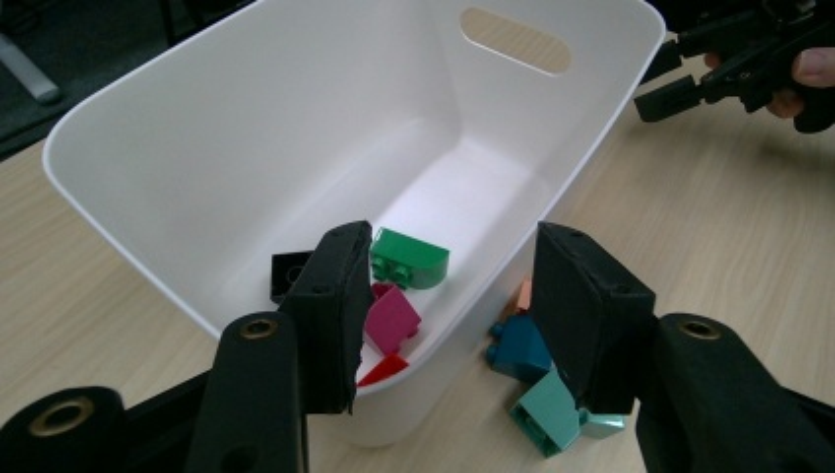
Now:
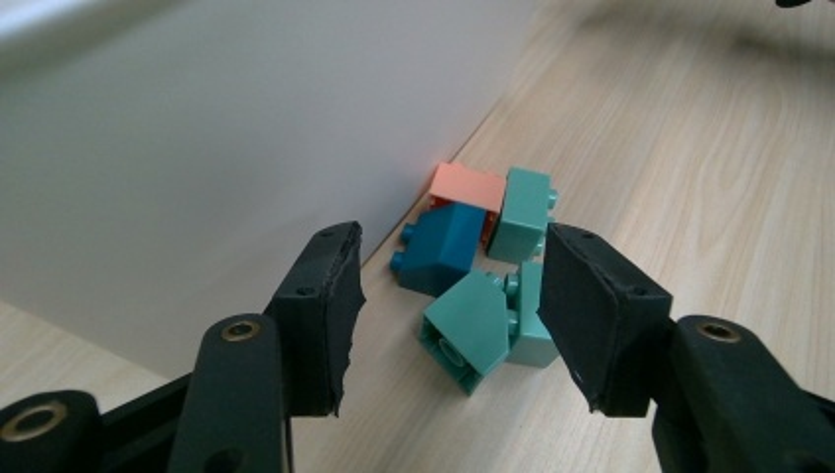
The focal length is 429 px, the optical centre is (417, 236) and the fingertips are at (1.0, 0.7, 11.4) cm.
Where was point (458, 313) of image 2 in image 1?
[542, 400]
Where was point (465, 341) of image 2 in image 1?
[549, 424]
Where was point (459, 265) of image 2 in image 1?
[544, 366]
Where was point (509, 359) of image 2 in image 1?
[575, 432]
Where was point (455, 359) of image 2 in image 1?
[539, 433]
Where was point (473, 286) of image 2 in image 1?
[553, 382]
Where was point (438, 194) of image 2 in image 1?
[523, 306]
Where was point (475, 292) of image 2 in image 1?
[554, 386]
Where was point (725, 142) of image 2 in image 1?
[749, 250]
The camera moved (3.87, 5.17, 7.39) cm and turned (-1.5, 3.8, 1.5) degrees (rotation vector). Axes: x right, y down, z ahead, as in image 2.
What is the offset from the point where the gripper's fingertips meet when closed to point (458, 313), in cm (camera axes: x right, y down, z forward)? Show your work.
Same point in image 1: (542, 400)
Lens distortion: small
With the camera's turn undone = (542, 400) rotated by (1.5, -3.8, -1.5) degrees = (515, 382)
Disparity in y = 382 − 313 = 69 px
Pixels from centre = 382 − 236 = 146 px
Depth = (focal length × move down − pixels from centre × move ahead) / disparity = (429 × 5.17 − 146 × 7.39) / 69 = (2217.93 − 1078.94) / 69 = 1138.99 / 69 = 16.5 cm
Right of the camera = (x − centre x) × depth / focal length = (458 − 417) × 16.5 / 429 = 1.6 cm
Down from the camera = (y − centre y) × depth / focal length = (313 − 236) × 16.5 / 429 = 3.0 cm
Offset = (right, down, depth) − fingertips = (1.6, 3.0, 16.5) − (1.0, 0.7, 11.4) = (0.6, 2.3, 5.1) cm
Would closing now pinch that exact spot? no
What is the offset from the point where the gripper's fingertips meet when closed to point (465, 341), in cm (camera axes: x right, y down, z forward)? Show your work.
Same point in image 1: (549, 424)
Lens distortion: small
With the camera's turn undone = (549, 424) rotated by (1.5, -3.8, -1.5) degrees = (522, 404)
Disparity in y = 404 − 341 = 63 px
Pixels from centre = 404 − 236 = 168 px
Depth = (focal length × move down − pixels from centre × move ahead) / disparity = (429 × 5.17 − 168 × 7.39) / 63 = (2217.93 − 1241.52) / 63 = 976.41 / 63 = 15.5 cm
Right of the camera = (x − centre x) × depth / focal length = (465 − 417) × 15.5 / 429 = 1.7 cm
Down from the camera = (y − centre y) × depth / focal length = (341 − 236) × 15.5 / 429 = 3.8 cm
Offset = (right, down, depth) − fingertips = (1.7, 3.8, 15.5) − (1.0, 0.7, 11.4) = (0.7, 3.1, 4.1) cm
Would closing now pinch that exact spot? no
